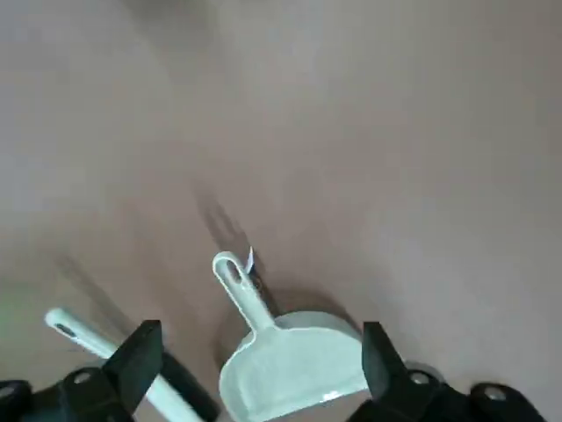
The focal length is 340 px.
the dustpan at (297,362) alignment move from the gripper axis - right: 2.5 cm; down: 20.9 cm
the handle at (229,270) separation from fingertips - 26.1 cm
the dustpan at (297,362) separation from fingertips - 38.6 cm
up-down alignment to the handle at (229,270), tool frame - down: 4.7 cm
